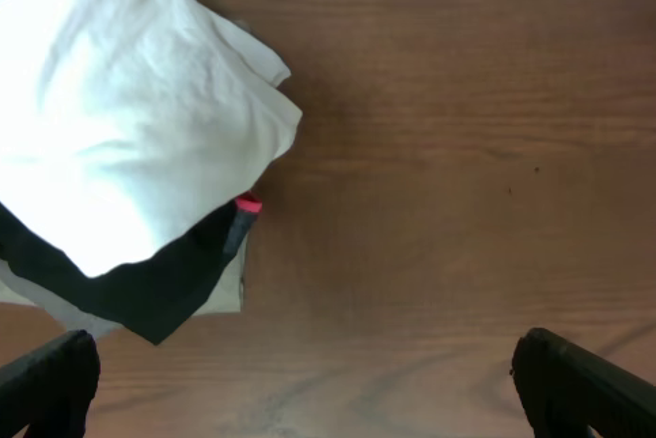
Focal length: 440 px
From where the picture was taken, the white cloth at pixel <95, 95> is about 28.3 cm away.
The approach depth from the fingertips to the black garment at pixel <150, 293> is about 18.2 cm.
Taken left-right from the claw, the black garment at pixel <150, 293> is located 11.4 cm left.
